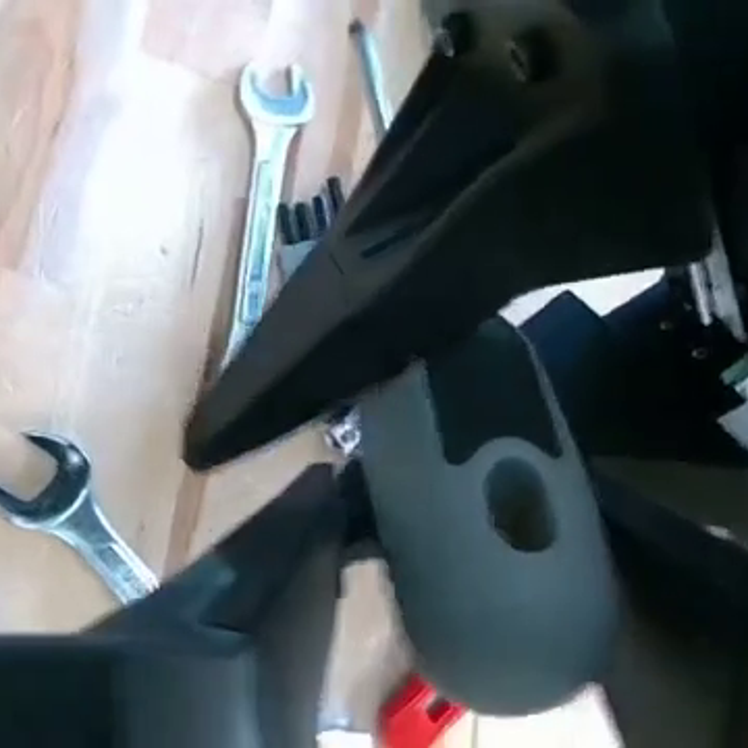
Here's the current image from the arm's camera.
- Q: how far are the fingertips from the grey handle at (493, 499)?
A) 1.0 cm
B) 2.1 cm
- B
